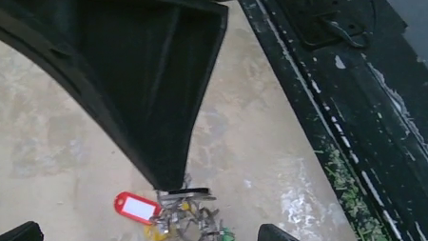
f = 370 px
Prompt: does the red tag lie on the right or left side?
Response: Left.

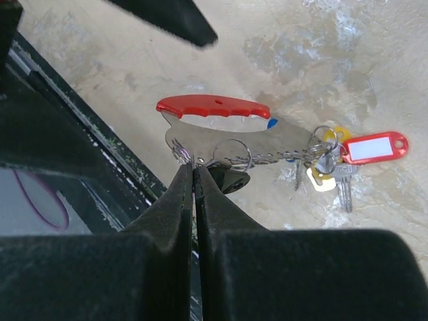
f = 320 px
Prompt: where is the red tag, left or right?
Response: Right.

